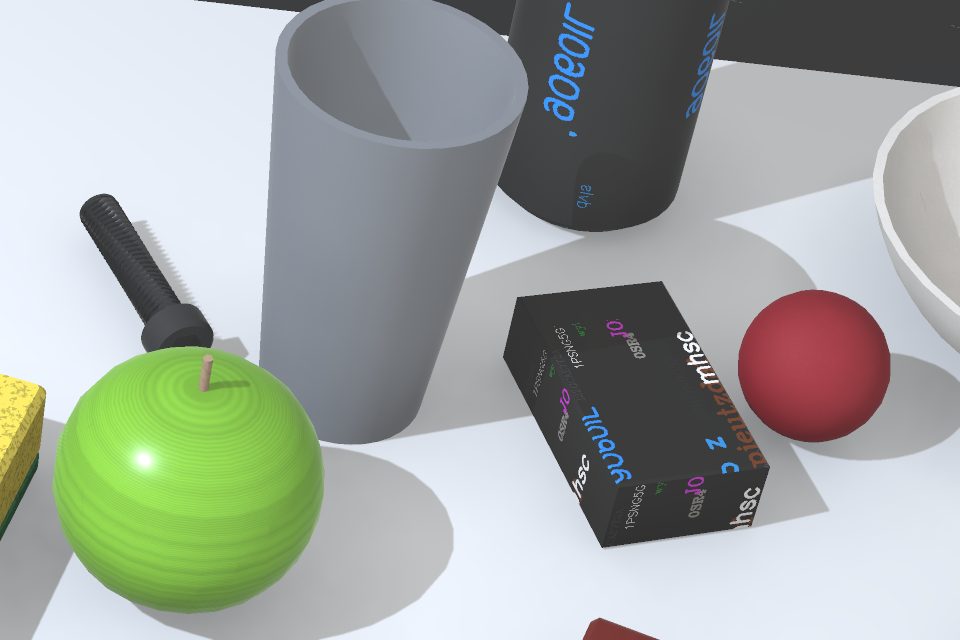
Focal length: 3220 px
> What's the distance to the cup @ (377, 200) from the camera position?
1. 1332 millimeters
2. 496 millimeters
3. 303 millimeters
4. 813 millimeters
4
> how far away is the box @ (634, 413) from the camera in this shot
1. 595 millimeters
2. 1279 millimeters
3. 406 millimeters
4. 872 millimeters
4
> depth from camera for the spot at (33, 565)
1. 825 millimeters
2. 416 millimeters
1
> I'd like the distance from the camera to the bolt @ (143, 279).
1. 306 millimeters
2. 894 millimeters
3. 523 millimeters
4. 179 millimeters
2
